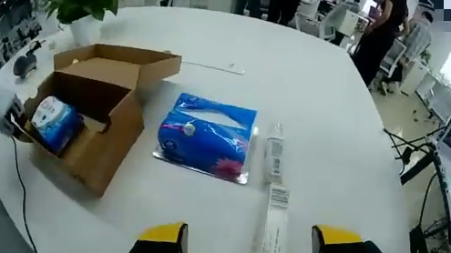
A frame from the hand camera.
**Question:** In this image, is the blue tissue pack at (206, 146) narrower than 0.26 meters?
**Answer:** Yes.

